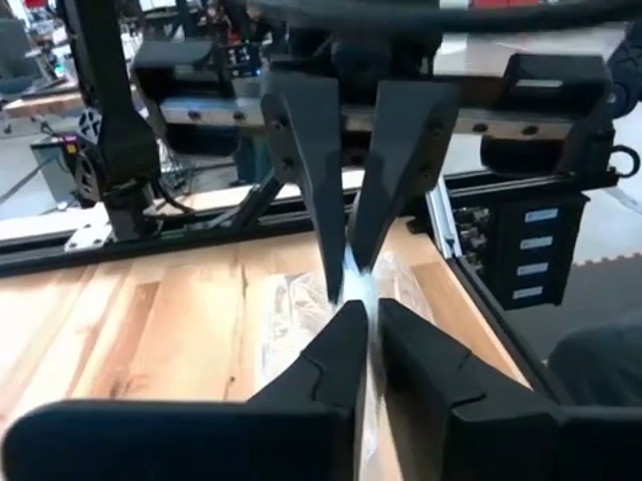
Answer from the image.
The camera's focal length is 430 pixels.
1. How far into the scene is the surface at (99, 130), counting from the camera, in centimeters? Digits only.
46.6
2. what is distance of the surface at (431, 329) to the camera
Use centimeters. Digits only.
8.5
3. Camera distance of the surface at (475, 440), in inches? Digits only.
2.0
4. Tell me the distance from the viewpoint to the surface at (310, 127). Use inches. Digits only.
6.3
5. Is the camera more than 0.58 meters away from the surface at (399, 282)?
No.
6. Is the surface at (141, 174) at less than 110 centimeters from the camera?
Yes.
